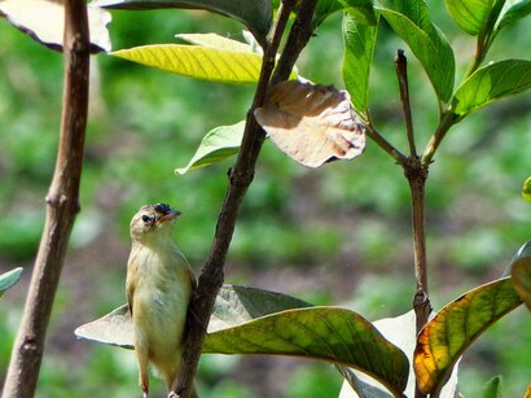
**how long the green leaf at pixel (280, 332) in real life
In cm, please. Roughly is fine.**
I'd say 13 cm.

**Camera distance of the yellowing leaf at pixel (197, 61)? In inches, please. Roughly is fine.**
Around 31 in.

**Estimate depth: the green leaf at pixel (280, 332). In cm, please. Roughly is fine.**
Roughly 71 cm from the viewpoint.

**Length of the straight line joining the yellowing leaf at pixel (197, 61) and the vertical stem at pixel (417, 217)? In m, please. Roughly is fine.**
0.13 m or so.

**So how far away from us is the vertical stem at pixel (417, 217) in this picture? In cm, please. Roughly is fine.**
Depth: 73 cm.

